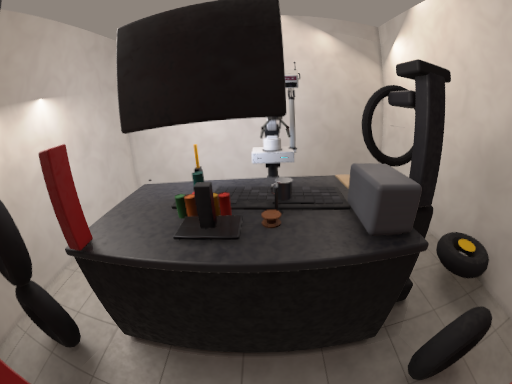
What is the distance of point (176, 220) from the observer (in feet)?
3.47

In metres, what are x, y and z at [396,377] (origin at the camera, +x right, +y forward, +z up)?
(0.847, 0.716, -1.118)

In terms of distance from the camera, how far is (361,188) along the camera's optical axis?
907mm

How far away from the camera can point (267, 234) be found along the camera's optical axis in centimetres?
90.6

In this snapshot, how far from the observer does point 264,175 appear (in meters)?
3.50

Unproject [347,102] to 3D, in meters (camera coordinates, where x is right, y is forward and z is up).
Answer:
(1.486, 3.010, 1.453)

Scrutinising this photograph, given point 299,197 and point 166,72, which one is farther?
point 299,197

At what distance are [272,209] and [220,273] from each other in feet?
1.54

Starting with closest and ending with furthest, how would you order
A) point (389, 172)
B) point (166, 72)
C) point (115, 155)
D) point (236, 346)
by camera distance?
point (166, 72) < point (389, 172) < point (236, 346) < point (115, 155)

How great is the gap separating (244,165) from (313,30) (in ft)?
8.34

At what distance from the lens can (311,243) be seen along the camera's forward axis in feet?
2.69

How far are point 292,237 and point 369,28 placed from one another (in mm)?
3821

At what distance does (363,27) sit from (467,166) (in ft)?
9.06

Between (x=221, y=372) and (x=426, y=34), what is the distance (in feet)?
12.70

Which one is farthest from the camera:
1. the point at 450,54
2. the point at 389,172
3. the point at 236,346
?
the point at 450,54

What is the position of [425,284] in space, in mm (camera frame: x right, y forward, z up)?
(1527, 1347, -833)

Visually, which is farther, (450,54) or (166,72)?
(450,54)

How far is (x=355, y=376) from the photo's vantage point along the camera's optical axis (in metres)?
0.82

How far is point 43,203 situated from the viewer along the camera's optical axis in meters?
1.48

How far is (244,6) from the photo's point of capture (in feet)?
1.94

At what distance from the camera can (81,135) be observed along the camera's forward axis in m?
2.09

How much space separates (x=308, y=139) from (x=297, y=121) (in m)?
0.34

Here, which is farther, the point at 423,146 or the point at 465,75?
the point at 465,75
